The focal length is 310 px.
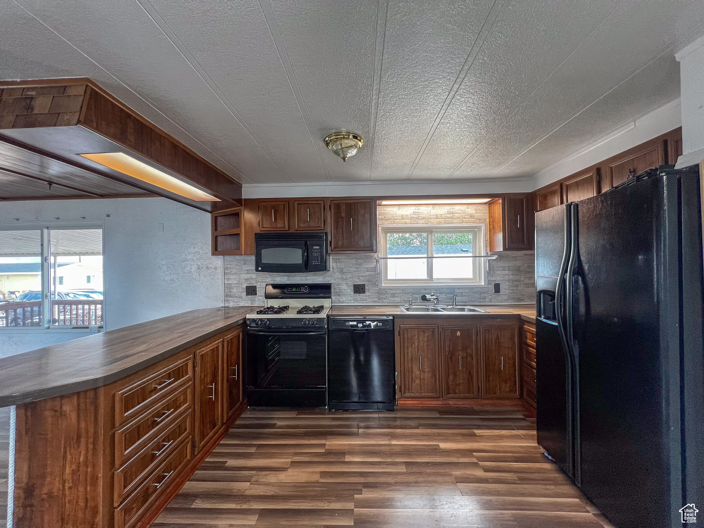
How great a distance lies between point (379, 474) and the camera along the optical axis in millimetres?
2014

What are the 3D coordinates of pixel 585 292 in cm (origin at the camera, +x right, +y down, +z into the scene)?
(126, 16, 169)

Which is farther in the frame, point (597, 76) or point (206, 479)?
point (206, 479)

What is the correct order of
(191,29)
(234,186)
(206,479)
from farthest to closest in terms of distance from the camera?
(234,186) → (206,479) → (191,29)

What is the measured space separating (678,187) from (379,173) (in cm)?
231

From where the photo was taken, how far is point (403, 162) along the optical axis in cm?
289

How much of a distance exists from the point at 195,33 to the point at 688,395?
241 centimetres

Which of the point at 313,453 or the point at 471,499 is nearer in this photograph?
the point at 471,499

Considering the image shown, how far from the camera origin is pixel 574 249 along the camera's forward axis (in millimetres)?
1748

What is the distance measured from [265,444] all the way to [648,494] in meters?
2.23

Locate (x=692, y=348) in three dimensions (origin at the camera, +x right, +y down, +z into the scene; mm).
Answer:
(1339, 332, 1228)

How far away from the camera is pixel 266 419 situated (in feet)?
9.19

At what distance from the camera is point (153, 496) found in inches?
64.9

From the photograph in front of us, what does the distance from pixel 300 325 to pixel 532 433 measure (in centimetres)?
216

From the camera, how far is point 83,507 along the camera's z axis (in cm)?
132

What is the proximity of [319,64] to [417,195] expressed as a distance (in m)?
2.29

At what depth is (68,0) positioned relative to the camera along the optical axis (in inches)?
41.9

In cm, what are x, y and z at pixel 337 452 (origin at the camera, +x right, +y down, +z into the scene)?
(-10, 137, 228)

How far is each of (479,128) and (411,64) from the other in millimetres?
946

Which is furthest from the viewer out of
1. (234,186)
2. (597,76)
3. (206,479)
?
(234,186)

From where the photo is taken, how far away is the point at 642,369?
133 cm

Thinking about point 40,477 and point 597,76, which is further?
point 597,76

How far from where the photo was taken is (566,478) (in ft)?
6.43
